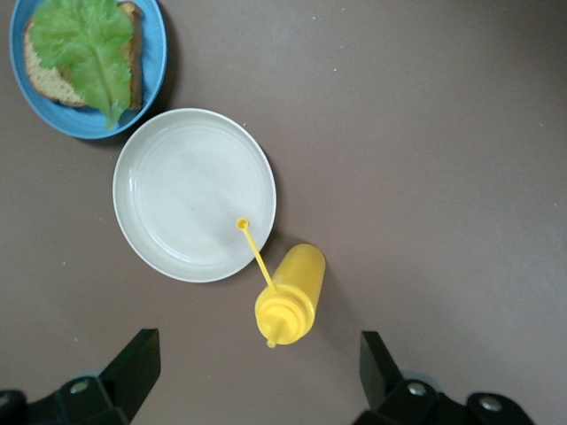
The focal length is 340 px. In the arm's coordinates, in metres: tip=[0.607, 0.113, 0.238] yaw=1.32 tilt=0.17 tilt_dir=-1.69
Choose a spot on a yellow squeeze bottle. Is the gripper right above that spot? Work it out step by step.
Yellow squeeze bottle: at (286, 305)
Where the gripper would land: (307, 237)
Error right in the picture ~ -0.003 m
Error up in the picture ~ -0.022 m
Picture right, in the arm's axes = (cos(yaw), sin(yaw)) = (cos(1.32), sin(1.32)) = (0.248, 0.969)
Picture up, in the arm's axes = (-sin(yaw), cos(yaw)) = (-0.969, 0.248)
Move = error right * picture right + error up * picture up = -0.003 * (0.248, 0.969) + (-0.022) * (-0.969, 0.248) = (0.021, -0.008) m
Goal = tip + move = (0.607, 0.113) + (0.021, -0.008) = (0.628, 0.105) m
Distance to move = sqrt(0.021**2 + (-0.008)**2) = 0.022 m
Lined up (within 0.02 m)? 0.022 >= 0.02, so no
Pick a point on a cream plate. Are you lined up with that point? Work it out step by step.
Cream plate: at (191, 173)
Where the gripper would land: (307, 237)
Error right in the picture ~ -0.137 m
Error up in the picture ~ 0.075 m
Picture right, in the arm's axes = (cos(yaw), sin(yaw)) = (cos(1.32), sin(1.32)) = (0.248, 0.969)
Picture up, in the arm's axes = (-sin(yaw), cos(yaw)) = (-0.969, 0.248)
Move = error right * picture right + error up * picture up = -0.137 * (0.248, 0.969) + 0.075 * (-0.969, 0.248) = (-0.107, -0.114) m
Goal = tip + move = (0.607, 0.113) + (-0.107, -0.114) = (0.500, -0.001) m
Distance to move = sqrt((-0.107)**2 + (-0.114)**2) = 0.156 m
Lined up (within 0.02 m)? 0.156 >= 0.02, so no
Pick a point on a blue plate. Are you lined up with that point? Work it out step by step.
Blue plate: at (81, 123)
Where the gripper would land: (307, 237)
Error right in the picture ~ -0.271 m
Error up in the picture ~ 0.137 m
Picture right, in the arm's axes = (cos(yaw), sin(yaw)) = (cos(1.32), sin(1.32)) = (0.248, 0.969)
Picture up, in the arm's axes = (-sin(yaw), cos(yaw)) = (-0.969, 0.248)
Move = error right * picture right + error up * picture up = -0.271 * (0.248, 0.969) + 0.137 * (-0.969, 0.248) = (-0.200, -0.229) m
Goal = tip + move = (0.607, 0.113) + (-0.200, -0.229) = (0.407, -0.116) m
Distance to move = sqrt((-0.200)**2 + (-0.229)**2) = 0.304 m
Lined up (within 0.02 m)? 0.304 >= 0.02, so no
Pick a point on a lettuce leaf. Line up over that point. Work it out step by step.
Lettuce leaf: at (81, 37)
Where the gripper would land: (307, 237)
Error right in the picture ~ -0.241 m
Error up in the picture ~ 0.224 m
Picture right, in the arm's axes = (cos(yaw), sin(yaw)) = (cos(1.32), sin(1.32)) = (0.248, 0.969)
Picture up, in the arm's axes = (-sin(yaw), cos(yaw)) = (-0.969, 0.248)
Move = error right * picture right + error up * picture up = -0.241 * (0.248, 0.969) + 0.224 * (-0.969, 0.248) = (-0.277, -0.178) m
Goal = tip + move = (0.607, 0.113) + (-0.277, -0.178) = (0.330, -0.065) m
Distance to move = sqrt((-0.277)**2 + (-0.178)**2) = 0.329 m
Lined up before moving (within 0.02 m)? 0.329 >= 0.02, so no
